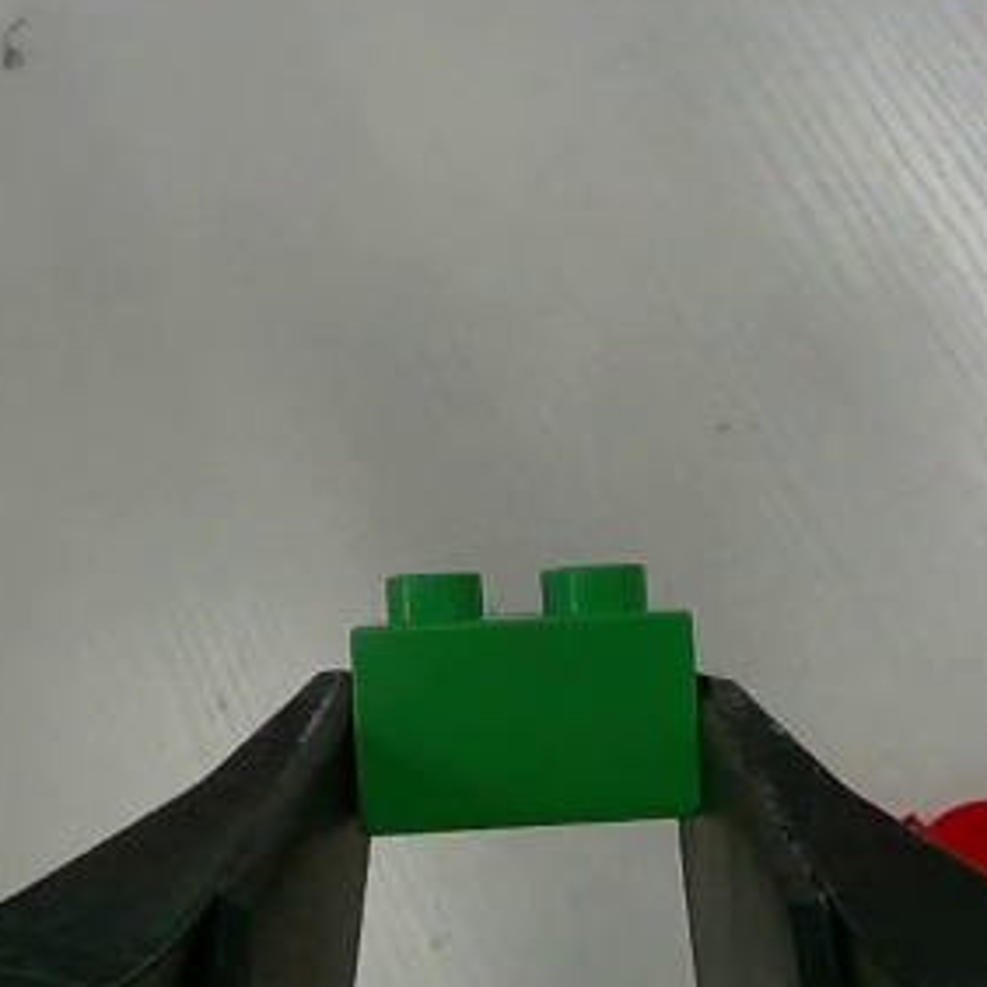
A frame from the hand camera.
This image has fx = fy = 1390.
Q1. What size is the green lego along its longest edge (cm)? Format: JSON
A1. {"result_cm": 3.1}

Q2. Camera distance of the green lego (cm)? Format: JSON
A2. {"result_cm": 12.4}

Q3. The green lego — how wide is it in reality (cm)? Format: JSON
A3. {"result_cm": 1.9}

